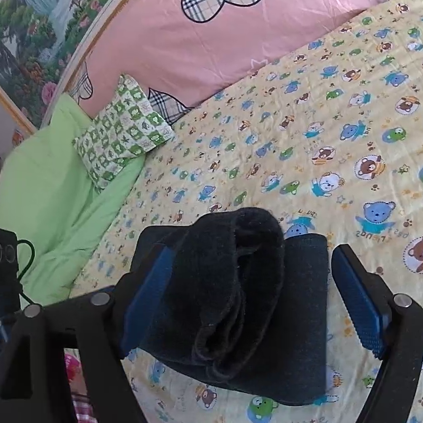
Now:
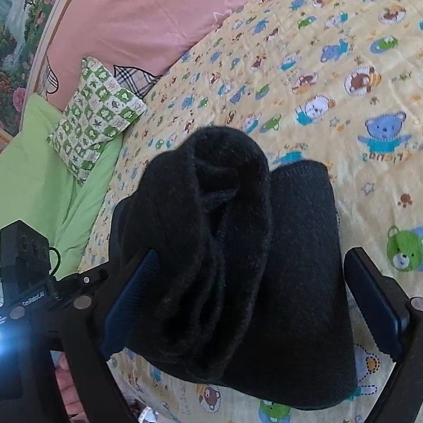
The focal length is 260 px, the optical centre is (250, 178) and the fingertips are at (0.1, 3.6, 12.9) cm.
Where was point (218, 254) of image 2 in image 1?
[242, 292]
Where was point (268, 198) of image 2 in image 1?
[282, 259]
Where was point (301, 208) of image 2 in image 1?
[303, 269]
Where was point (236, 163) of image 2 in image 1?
[260, 229]
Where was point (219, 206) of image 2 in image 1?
[243, 255]
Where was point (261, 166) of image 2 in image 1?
[279, 237]
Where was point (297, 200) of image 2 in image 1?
[301, 263]
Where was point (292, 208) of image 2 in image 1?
[297, 268]
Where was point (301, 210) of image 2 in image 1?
[303, 271]
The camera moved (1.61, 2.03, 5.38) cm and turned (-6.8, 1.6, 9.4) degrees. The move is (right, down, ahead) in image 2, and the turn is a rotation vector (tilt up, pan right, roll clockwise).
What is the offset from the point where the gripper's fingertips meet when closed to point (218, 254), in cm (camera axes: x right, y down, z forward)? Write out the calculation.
Same point in image 1: (242, 292)
Lens distortion: too large to triangulate
Depth ≈ 10.1 cm
Right of the camera = (x - centre x) * depth / focal length = (218 - 250) * 10.1 / 260 = -1.2 cm
Down from the camera = (y - centre y) * depth / focal length = (254 - 178) * 10.1 / 260 = 3.0 cm
From the fingertips = (right, down, depth) - fingertips = (-1.2, 3.0, 10.1) - (0.1, 3.6, 12.9) = (-1.3, -0.6, -2.8) cm
Between the fingers? maybe
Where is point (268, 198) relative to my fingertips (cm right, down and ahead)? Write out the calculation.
Same point in image 1: (282, 259)
Lens distortion: too large to triangulate
Depth ≈ 11.0 cm
Right of the camera = (x - centre x) * depth / focal length = (268 - 250) * 11.0 / 260 = 0.8 cm
Down from the camera = (y - centre y) * depth / focal length = (198 - 178) * 11.0 / 260 = 0.8 cm
From the fingertips = (right, down, depth) - fingertips = (0.8, 0.8, 11.0) - (0.1, 3.6, 12.9) = (0.7, -2.8, -1.9) cm
Between the fingers? no
